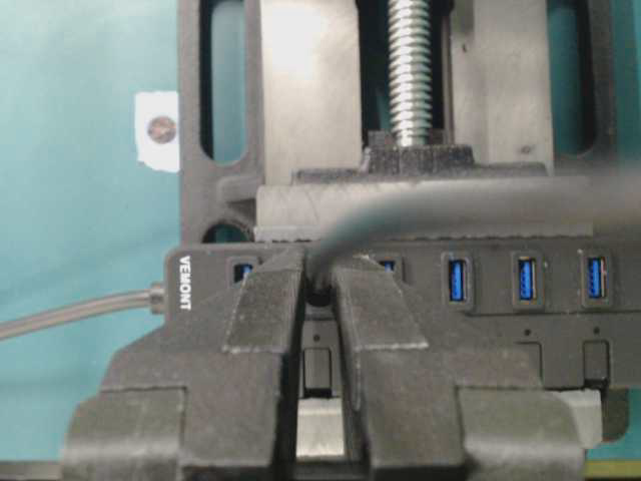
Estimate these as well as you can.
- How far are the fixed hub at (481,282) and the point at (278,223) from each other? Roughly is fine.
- 6 centimetres
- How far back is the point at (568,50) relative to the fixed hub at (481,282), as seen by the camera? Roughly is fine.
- 6 centimetres
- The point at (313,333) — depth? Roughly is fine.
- 19 centimetres
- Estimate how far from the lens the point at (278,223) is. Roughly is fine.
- 19 centimetres
